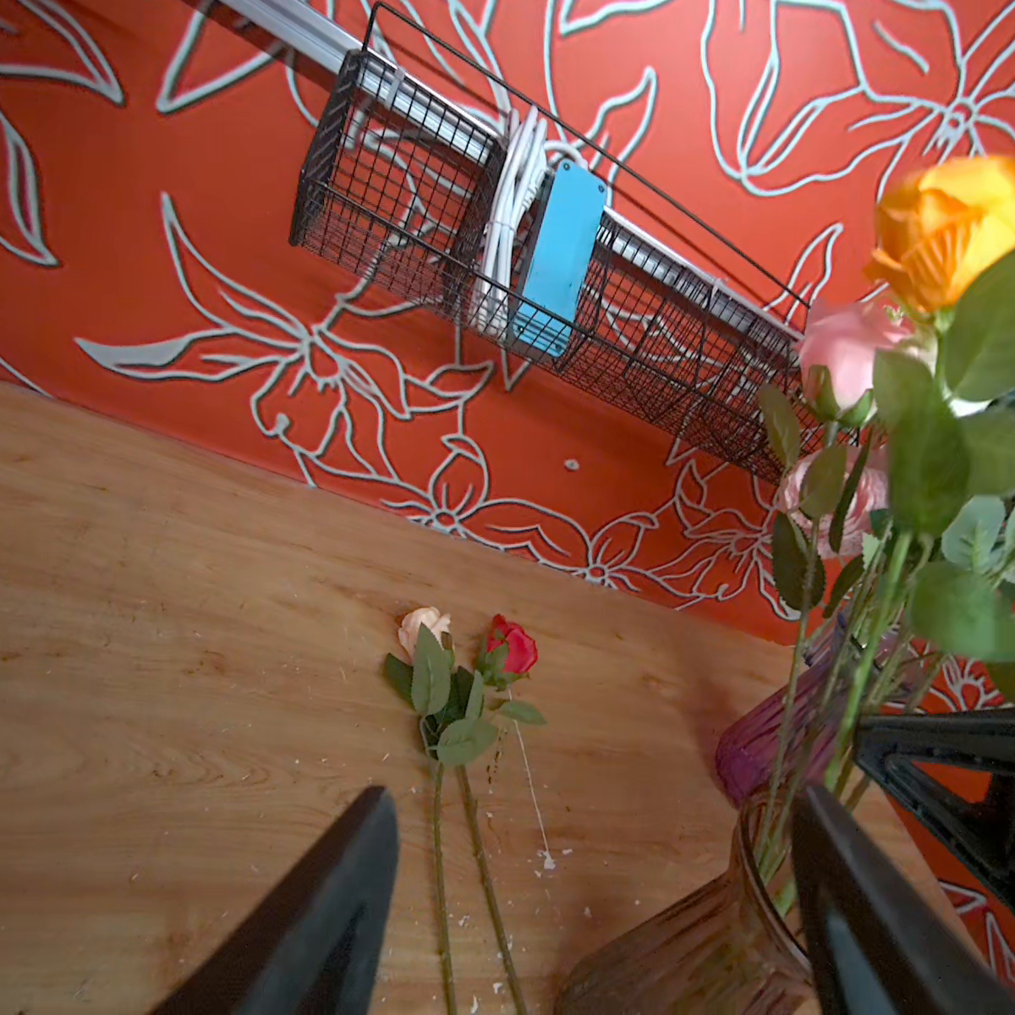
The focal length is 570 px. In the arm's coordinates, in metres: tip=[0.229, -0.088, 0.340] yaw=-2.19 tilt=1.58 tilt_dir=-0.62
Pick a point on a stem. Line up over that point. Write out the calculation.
Stem: at (471, 805)
Spot straight below the gripper: below the picture
Error right in the picture ≈ 0.085 m
Error up in the picture ≈ 0.240 m
Picture right, in the arm's axes = (cos(yaw), sin(yaw)) = (cos(-2.19), sin(-2.19)) = (-0.580, -0.814)
Picture up, in the arm's axes = (-sin(yaw), cos(yaw)) = (0.814, -0.580)
Move = error right × picture right + error up × picture up = 0.085 × (-0.580, -0.814) + 0.240 × (0.814, -0.580) = (0.146, -0.208) m
New position = tip + move = (0.229, -0.088) + (0.146, -0.208) = (0.375, -0.296) m
Distance to move = √(0.146² + (-0.208)²) = 0.254 m
Lined up before the move (within 0.02 m)? 0.254 ≥ 0.02, so no
